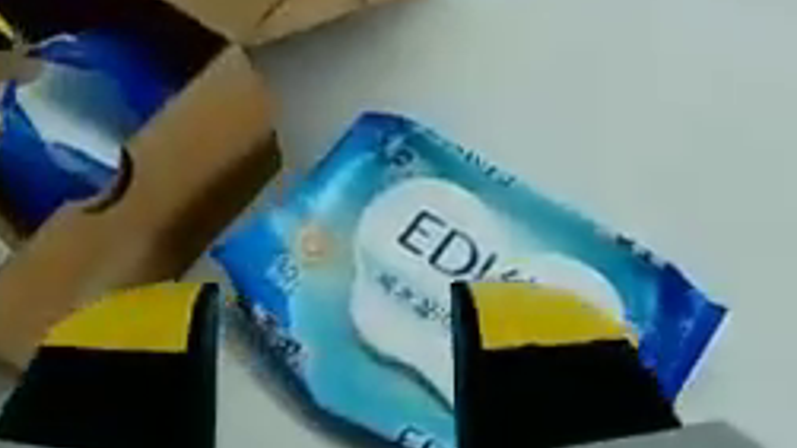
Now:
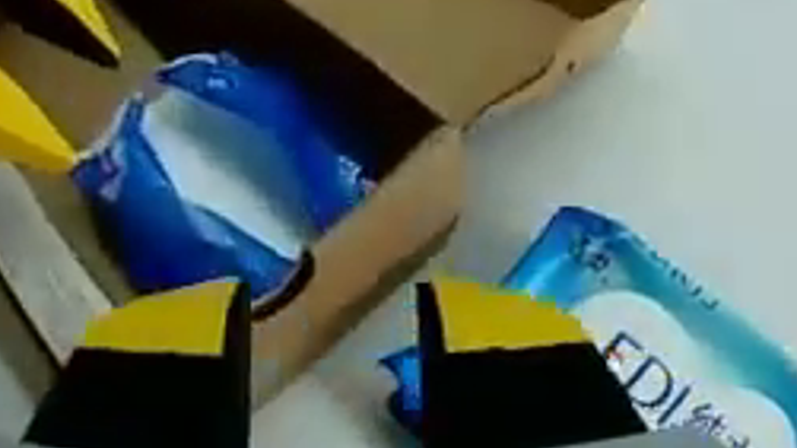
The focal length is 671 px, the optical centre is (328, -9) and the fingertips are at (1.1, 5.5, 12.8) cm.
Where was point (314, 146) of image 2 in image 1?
[150, 87]
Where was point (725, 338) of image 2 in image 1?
[525, 210]
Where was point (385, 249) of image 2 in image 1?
[202, 156]
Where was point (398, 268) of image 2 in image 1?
[222, 174]
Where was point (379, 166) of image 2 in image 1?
[180, 87]
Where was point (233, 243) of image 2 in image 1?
[84, 167]
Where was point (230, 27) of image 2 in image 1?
[87, 10]
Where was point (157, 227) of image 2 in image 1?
[27, 166]
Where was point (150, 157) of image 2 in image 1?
[21, 115]
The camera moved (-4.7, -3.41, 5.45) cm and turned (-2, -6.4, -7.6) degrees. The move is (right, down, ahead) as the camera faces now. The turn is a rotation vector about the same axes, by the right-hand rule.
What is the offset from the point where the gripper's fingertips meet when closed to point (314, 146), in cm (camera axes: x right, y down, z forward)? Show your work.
Match in image 1: (150, 87)
Lens distortion: small
With the camera's turn undone = (150, 87) rotated by (2, 6.4, 7.6) degrees = (219, 42)
Shift in y = 42 − 146 = -104 px
Pixels from centre = 42 − (-9) = 51 px
Depth = (focal length × move down − pixels from centre × move ahead) ÷ shift = (671 × (-3.41) − 51 × 5.45) ÷ (-104) = (-2288.11 − 277.95) ÷ (-104) = -2566.06 ÷ (-104) = 24.7 cm
Right of the camera = (x − centre x) × depth ÷ focal length = (314 − 328) × 24.7 ÷ 671 = -0.5 cm
Down from the camera = (y − centre y) × depth ÷ focal length = (146 − (-9)) × 24.7 ÷ 671 = 5.7 cm
From the fingertips = (right, down, depth) − fingertips = (-0.5, 5.7, 24.7) − (1.1, 5.5, 12.8) = (-1.6, 0.2, 11.9) cm
Is that point where the fingertips would close? no
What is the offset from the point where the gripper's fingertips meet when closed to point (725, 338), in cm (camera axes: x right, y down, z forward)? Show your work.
Match in image 1: (525, 210)
Lens distortion: too large to triangulate
Depth by eye ≈ 18.3 cm
Right of the camera ≈ 14.0 cm
Down from the camera ≈ 12.3 cm
From the fingertips = (right, down, depth) − fingertips = (14.0, 12.3, 18.3) − (1.1, 5.5, 12.8) = (12.9, 6.8, 5.5) cm
Is that point where the fingertips would close? no
